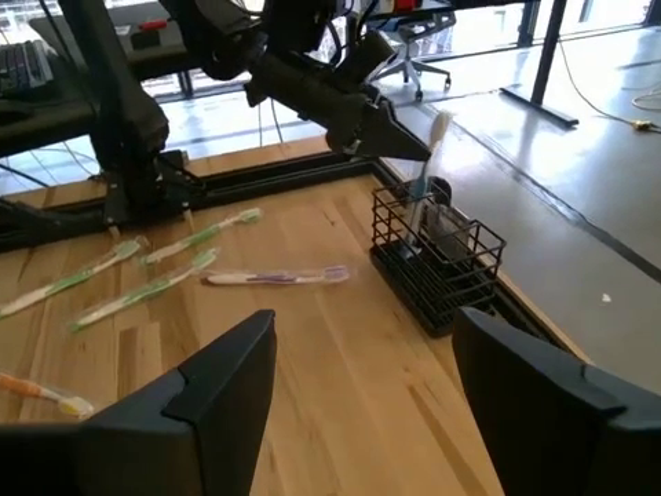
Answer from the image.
[request] Tell me the distance from the camera to pixel 595,291.
[reply] 173.1 centimeters from the camera.
[request] From this vantage point, how far off is pixel 277,404?
[reply] 42.2 centimeters.
[request] I need to know which is nearer the camera, pixel 53,40 or pixel 507,210.
[reply] Pixel 53,40 is closer.
[request] what depth is pixel 131,135 at
[reply] I'd say 59.5 centimeters.
[request] How far does the camera sit from pixel 658,301?
[reply] Pixel 658,301 sits about 167.3 centimeters away.
